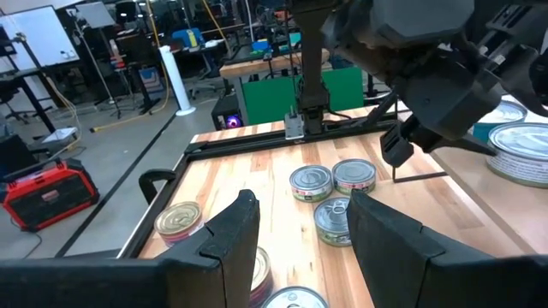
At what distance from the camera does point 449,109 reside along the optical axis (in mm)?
209

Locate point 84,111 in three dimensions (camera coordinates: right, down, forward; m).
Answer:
(-3.320, -0.777, 4.734)

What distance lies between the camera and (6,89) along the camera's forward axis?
301.5 centimetres

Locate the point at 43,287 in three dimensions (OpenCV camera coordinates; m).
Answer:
(-0.031, 0.017, 0.036)

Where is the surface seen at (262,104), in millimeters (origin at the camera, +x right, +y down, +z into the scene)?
(-104, -372, 1994)

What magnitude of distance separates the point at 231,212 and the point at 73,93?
5846 mm

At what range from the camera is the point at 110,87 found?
15.267 feet

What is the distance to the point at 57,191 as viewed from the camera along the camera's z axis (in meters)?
2.12

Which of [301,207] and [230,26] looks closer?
[301,207]

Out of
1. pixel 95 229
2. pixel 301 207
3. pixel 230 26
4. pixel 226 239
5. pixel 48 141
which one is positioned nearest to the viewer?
pixel 226 239

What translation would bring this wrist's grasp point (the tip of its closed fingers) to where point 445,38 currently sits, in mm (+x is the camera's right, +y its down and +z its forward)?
(96, -93, 63)

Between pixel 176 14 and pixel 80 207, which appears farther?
pixel 176 14

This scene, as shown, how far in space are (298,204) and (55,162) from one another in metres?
2.52

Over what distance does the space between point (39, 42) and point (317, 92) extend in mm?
4526

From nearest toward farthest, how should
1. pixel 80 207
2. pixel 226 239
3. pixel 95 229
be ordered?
pixel 226 239 → pixel 95 229 → pixel 80 207

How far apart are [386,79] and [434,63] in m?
0.04

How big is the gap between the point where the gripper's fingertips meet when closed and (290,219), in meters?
0.42

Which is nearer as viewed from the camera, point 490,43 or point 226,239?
point 226,239

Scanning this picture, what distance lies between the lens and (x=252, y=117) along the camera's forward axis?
2.07 meters

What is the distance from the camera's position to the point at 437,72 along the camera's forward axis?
22.8cm

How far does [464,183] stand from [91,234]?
2.32 meters

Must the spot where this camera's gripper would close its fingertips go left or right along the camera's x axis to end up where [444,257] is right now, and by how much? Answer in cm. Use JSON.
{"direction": "right", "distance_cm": 2.5}

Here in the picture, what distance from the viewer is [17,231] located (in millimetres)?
2168

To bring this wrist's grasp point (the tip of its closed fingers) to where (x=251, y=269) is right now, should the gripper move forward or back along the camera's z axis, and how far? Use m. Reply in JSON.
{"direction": "back", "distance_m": 0.021}

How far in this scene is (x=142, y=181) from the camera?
691 mm

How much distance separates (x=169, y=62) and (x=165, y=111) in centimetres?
91.7

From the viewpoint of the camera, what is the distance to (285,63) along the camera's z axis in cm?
190.9
